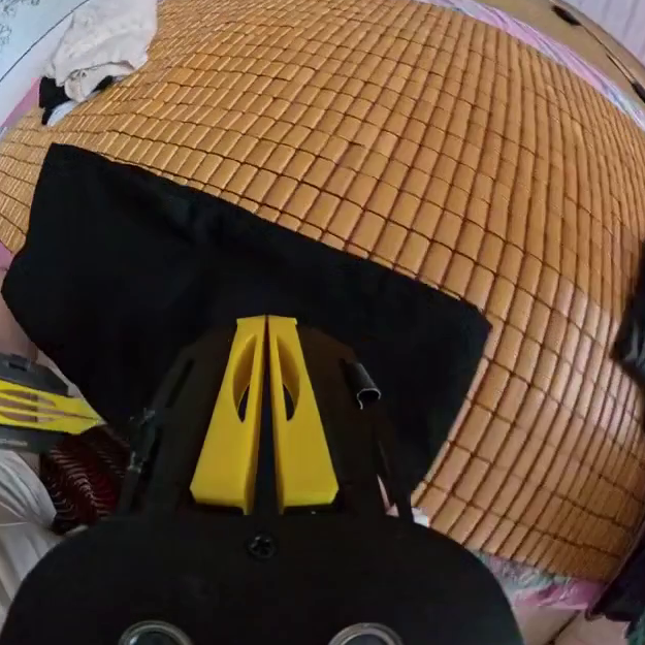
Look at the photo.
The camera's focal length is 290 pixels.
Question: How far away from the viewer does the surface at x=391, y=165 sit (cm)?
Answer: 29.4

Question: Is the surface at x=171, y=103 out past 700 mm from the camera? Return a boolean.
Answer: False

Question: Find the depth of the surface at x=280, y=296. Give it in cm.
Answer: 26.6

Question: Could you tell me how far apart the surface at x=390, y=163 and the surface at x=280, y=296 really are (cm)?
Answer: 19.5

